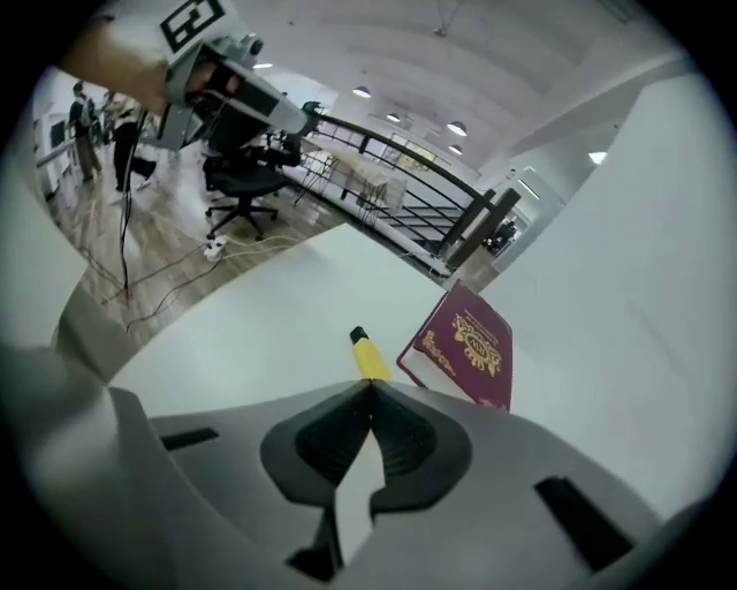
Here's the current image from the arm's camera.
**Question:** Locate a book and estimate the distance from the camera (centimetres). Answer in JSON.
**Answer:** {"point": [466, 347], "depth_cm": 20}

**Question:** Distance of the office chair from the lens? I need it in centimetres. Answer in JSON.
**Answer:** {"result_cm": 87}

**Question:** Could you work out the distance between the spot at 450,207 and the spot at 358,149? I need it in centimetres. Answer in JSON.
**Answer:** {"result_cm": 133}

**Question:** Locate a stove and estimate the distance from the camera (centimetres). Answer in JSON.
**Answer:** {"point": null, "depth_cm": null}

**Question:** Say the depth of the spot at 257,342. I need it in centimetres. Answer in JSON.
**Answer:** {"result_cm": 15}

